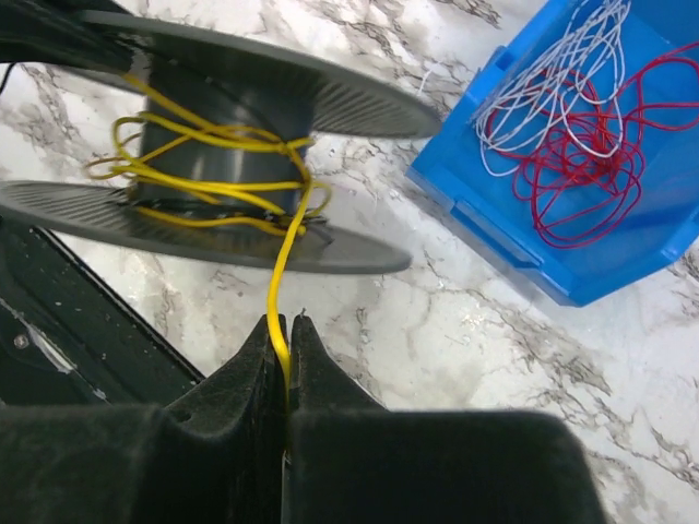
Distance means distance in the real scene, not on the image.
**For the log: distance between the point at column 684, row 336 and the point at column 39, row 326? Tell me briefly.**
My estimate is 52.3 centimetres.

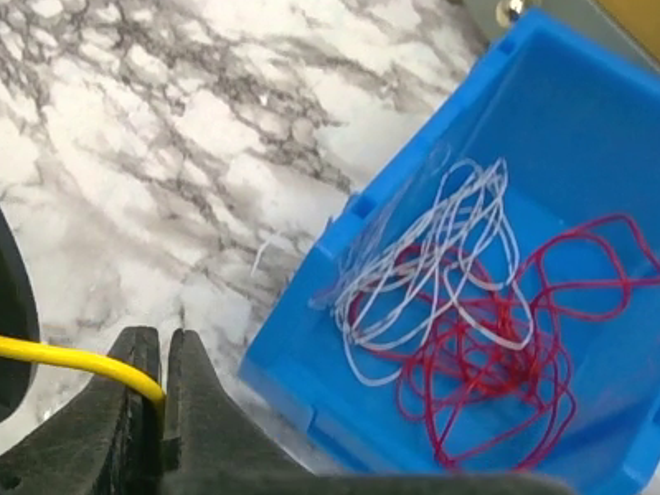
**For the log: distance between the point at column 27, row 225 and the point at column 58, row 225? Tell me briefly.**
My estimate is 1.9 centimetres.

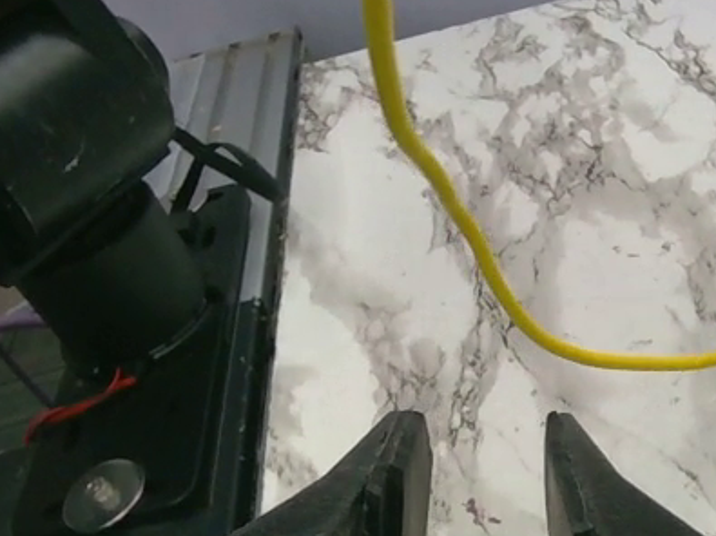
**For the log: distance between the point at column 4, row 109 and the point at column 562, row 131? Tell me briefly.**
My estimate is 24.8 centimetres.

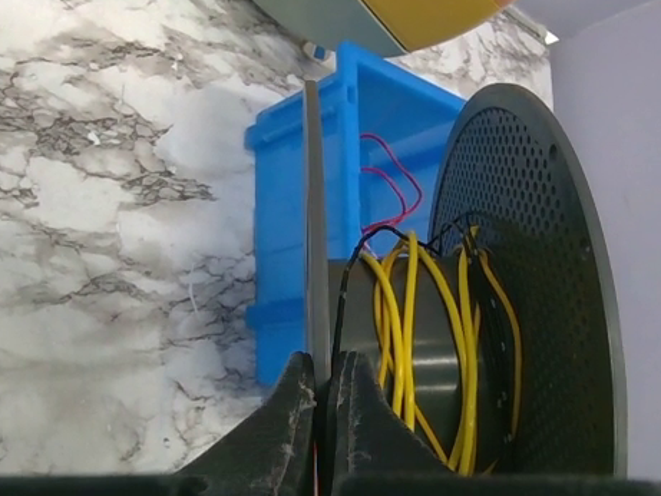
**For the log: distance between the point at column 647, row 43 and the point at column 154, row 370? Tell me briefly.**
My estimate is 78.4 centimetres.

